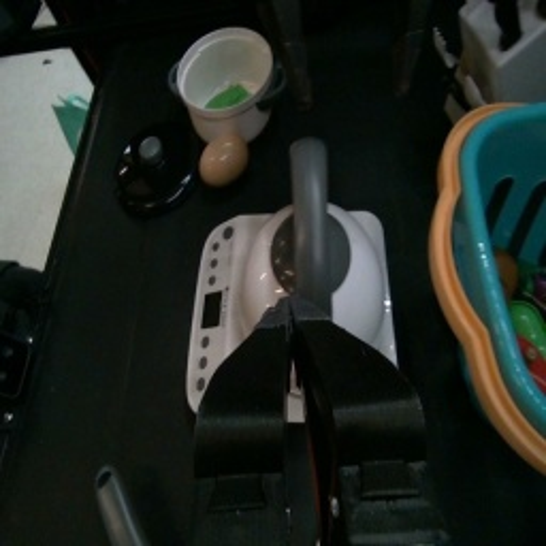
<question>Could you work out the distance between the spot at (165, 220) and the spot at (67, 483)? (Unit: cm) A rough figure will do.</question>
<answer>Best guess: 22 centimetres.</answer>
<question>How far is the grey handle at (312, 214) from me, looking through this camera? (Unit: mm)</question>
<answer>Close to 196 millimetres.</answer>
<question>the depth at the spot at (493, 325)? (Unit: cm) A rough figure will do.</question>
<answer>18 centimetres from the camera.</answer>
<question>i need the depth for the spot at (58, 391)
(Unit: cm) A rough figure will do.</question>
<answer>Estimated at 33 centimetres.</answer>
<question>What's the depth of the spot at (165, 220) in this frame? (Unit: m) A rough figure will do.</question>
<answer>It's 0.40 metres away.</answer>
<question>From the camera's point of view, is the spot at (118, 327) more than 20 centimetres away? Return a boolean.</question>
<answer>true</answer>
